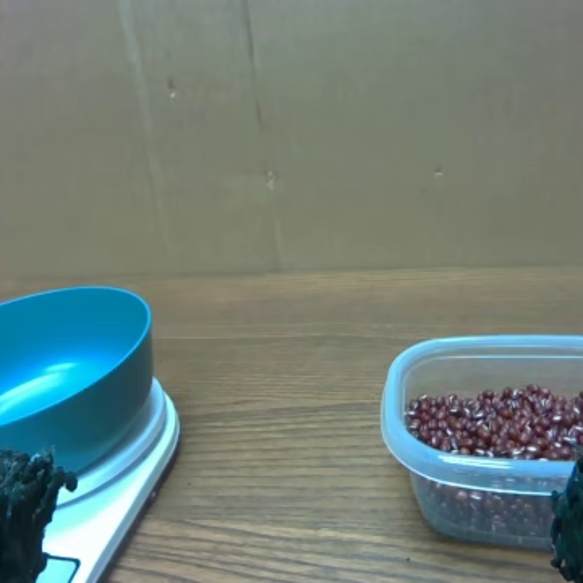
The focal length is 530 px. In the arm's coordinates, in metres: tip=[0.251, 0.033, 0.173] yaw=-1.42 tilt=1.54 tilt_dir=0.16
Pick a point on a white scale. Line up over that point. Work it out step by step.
White scale: at (99, 509)
Spot straight below the gripper: below the image
Gap right in the image ≈ -0.144 m
Gap up in the image ≈ 0.147 m
Image right, in the arm's axes = (cos(yaw), sin(yaw)) = (cos(-1.42), sin(-1.42)) = (0.150, -0.989)
Image up, in the arm's axes = (-sin(yaw), cos(yaw)) = (0.989, 0.150)
Move = gap right · image right + gap up · image up = -0.144 · (0.150, -0.989) + 0.147 · (0.989, 0.150) = (0.124, 0.164) m
Goal = tip + move = (0.251, 0.033) + (0.124, 0.164) = (0.375, 0.197) m
Distance to move = √(0.124² + 0.164²) = 0.206 m
Lined up to begin with (within 0.02 m)? 0.206 ≥ 0.02, so no
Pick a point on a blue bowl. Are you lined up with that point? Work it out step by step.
Blue bowl: at (23, 379)
Spot straight below the gripper: below the image
Gap right in the image ≈ -0.238 m
Gap up in the image ≈ 0.253 m
Image right, in the arm's axes = (cos(yaw), sin(yaw)) = (cos(-1.42), sin(-1.42)) = (0.150, -0.989)
Image up, in the arm's axes = (-sin(yaw), cos(yaw)) = (0.989, 0.150)
Move = gap right · image right + gap up · image up = -0.238 · (0.150, -0.989) + 0.253 · (0.989, 0.150) = (0.215, 0.273) m
Goal = tip + move = (0.251, 0.033) + (0.215, 0.273) = (0.466, 0.306) m
Distance to move = √(0.215² + 0.273²) = 0.347 m
Lined up (within 0.02 m)? 0.347 ≥ 0.02, so no
